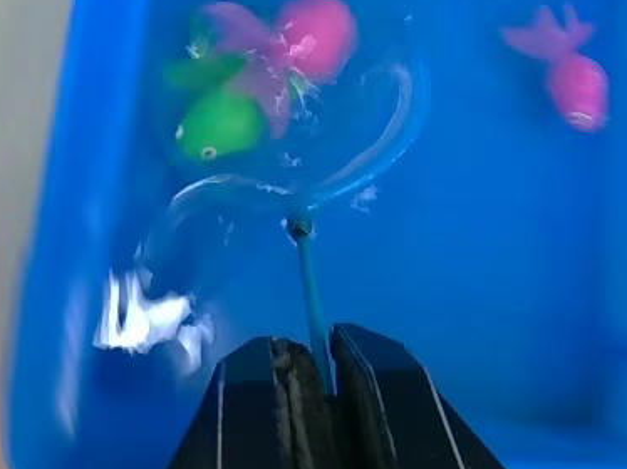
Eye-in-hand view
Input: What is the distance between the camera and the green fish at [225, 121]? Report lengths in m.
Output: It's roughly 0.153 metres from the lens.
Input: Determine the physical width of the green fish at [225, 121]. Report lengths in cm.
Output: Close to 2.0 centimetres.
